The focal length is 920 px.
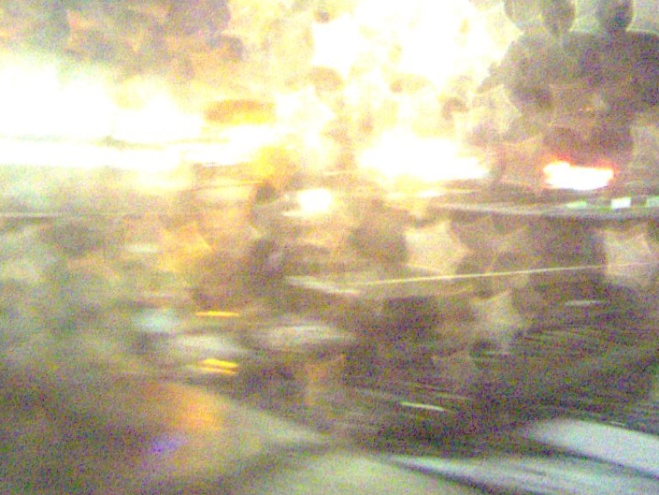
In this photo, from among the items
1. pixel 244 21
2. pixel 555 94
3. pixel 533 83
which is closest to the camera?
pixel 244 21

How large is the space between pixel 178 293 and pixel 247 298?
796mm

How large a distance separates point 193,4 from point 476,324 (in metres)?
30.1

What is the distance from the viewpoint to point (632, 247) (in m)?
24.1

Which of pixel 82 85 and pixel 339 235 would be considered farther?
pixel 82 85

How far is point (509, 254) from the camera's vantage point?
17.4m

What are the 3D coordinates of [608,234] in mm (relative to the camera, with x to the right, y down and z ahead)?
(6632, -335, 22233)

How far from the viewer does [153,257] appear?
8526 millimetres

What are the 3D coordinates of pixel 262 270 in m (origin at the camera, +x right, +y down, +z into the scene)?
(-0.68, 0.22, 9.27)

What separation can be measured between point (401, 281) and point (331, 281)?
122 cm

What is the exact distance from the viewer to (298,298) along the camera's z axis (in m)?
9.79

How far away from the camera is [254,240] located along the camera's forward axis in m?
9.25

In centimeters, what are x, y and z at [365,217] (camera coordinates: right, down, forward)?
(49, -40, 1283)

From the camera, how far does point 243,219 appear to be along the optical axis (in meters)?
11.3

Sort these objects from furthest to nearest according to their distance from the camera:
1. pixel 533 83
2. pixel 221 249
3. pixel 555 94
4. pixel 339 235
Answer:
pixel 533 83 → pixel 555 94 → pixel 339 235 → pixel 221 249

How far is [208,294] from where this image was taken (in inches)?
375

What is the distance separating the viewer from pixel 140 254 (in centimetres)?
808

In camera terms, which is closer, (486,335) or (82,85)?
(486,335)

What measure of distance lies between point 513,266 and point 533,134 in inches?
1793

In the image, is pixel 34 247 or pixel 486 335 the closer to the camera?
pixel 34 247

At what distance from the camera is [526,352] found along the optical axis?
9919mm

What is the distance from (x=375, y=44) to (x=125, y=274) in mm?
6364

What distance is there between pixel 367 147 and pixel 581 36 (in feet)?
148
